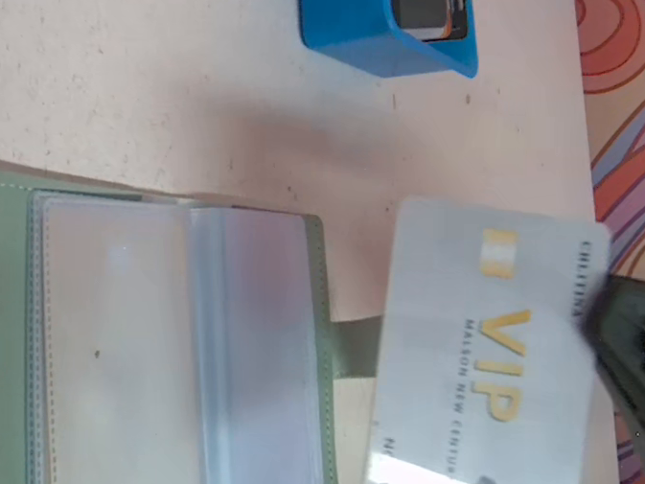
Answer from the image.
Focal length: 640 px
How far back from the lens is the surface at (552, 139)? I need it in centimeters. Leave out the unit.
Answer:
62.1
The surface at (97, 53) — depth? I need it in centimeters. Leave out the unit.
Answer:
17.9
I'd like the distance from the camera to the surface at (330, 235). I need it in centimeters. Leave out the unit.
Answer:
28.9
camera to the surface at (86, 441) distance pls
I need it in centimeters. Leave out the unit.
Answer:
15.4
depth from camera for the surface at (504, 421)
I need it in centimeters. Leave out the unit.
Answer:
19.6
